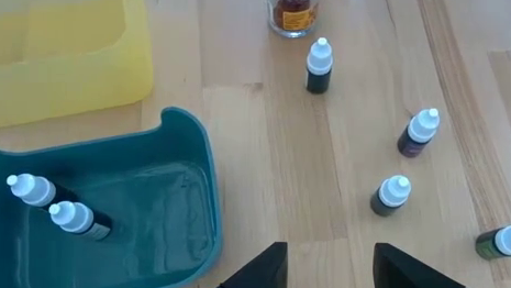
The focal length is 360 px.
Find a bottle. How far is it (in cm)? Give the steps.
Location: (509, 241)
Edges: (506, 227), (510, 255)
Span in pixels = √((510 - 506)² + (255 - 227)²) = 28 px
Real span ≈ 1.7 cm
Distance from the camera = focal length × real span / span in pixels = 360 × 1.7 / 28 = 21.9 cm
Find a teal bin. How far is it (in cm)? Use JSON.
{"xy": [37, 270], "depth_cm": 23.2}
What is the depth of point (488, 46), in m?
0.297
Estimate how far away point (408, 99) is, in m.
0.280
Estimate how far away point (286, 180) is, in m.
0.258
